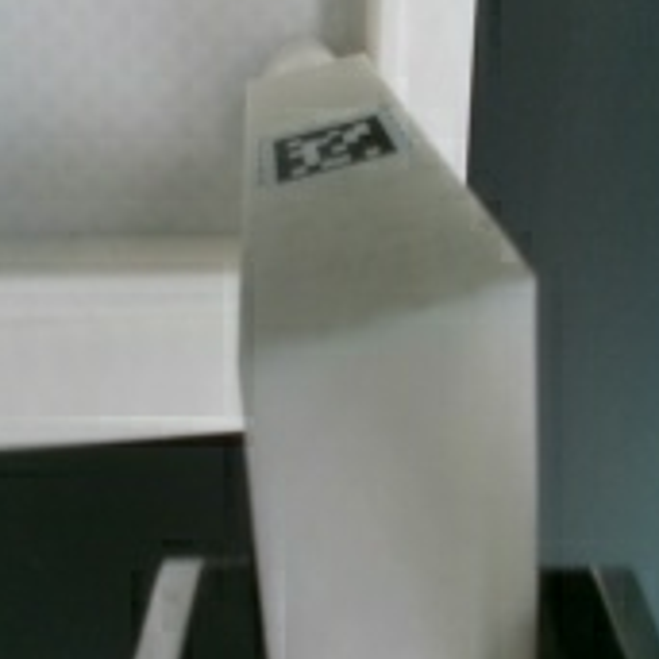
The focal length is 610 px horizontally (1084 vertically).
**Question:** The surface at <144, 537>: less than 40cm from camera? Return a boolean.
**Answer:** true

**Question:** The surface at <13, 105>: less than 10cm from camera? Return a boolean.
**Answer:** false

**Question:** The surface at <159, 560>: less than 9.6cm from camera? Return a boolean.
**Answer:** false

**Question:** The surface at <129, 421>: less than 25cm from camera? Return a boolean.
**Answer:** true

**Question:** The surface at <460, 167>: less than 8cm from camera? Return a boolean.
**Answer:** false

